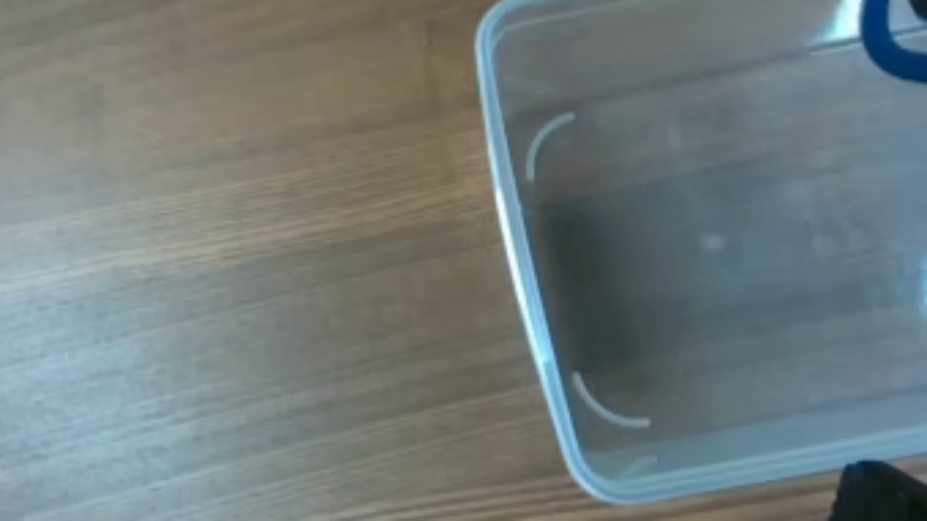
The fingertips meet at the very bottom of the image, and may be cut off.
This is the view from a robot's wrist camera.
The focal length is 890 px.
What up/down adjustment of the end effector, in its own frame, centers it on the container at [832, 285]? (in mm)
Move 140 mm down.
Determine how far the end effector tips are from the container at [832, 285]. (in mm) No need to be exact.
Estimated at 354 mm.
